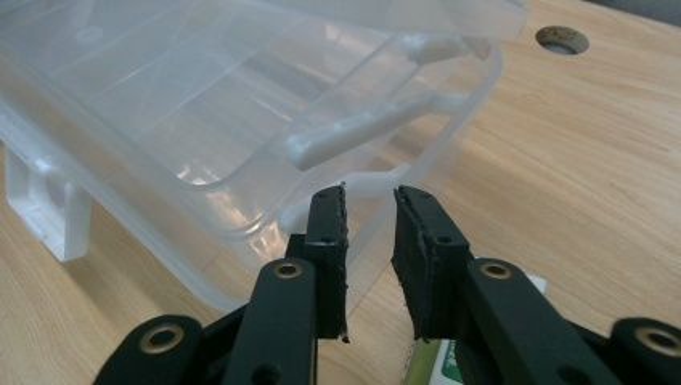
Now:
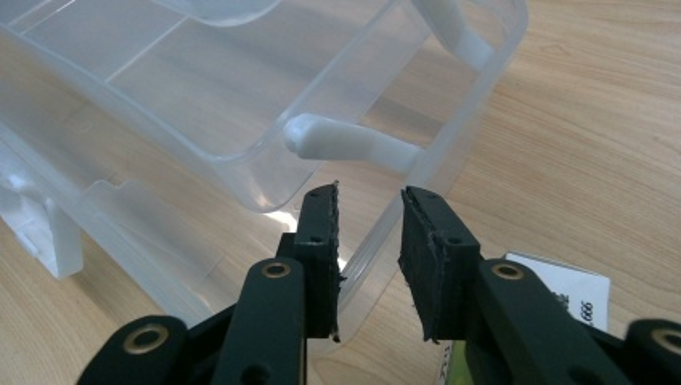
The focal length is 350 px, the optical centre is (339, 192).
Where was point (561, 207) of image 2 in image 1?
[526, 236]
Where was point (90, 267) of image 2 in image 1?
[94, 253]
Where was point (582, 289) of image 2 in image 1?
hidden
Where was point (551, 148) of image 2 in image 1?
[522, 183]
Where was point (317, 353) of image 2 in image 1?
hidden
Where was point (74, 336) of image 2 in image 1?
[72, 314]
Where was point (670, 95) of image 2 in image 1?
[627, 147]
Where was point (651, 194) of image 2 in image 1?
[603, 231]
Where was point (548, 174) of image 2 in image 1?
[517, 205]
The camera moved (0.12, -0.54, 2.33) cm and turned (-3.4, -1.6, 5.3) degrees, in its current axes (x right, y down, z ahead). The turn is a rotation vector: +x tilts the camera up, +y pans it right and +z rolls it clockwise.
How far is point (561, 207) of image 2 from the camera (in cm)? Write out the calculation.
Same point in image 1: (526, 236)
Lens distortion: small
With the camera's turn undone = (526, 236) rotated by (3.4, 1.6, -5.3) degrees = (540, 198)
Disparity in x = 540 - 561 = -21 px
Pixels from centre = 540 - 339 = 201 px
Depth = (focal length · move right - pixels from centre · move ahead) / disparity = (350 · 0.12 - 201 · 2.33) / (-21) = (42 - 468.33) / (-21) = -426.33 / (-21) = 20.3 cm
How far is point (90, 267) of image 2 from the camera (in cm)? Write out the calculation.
Same point in image 1: (94, 253)
Lens distortion: small
With the camera's turn undone = (94, 253) rotated by (3.4, 1.6, -5.3) degrees = (116, 252)
Disparity in x = 116 - 90 = 26 px
Pixels from centre = 116 - 339 = -223 px
Depth = (focal length · move right - pixels from centre · move ahead) / disparity = (350 · 0.12 - (-223) · 2.33) / 26 = (42 - (-519.59)) / 26 = 561.59 / 26 = 21.6 cm
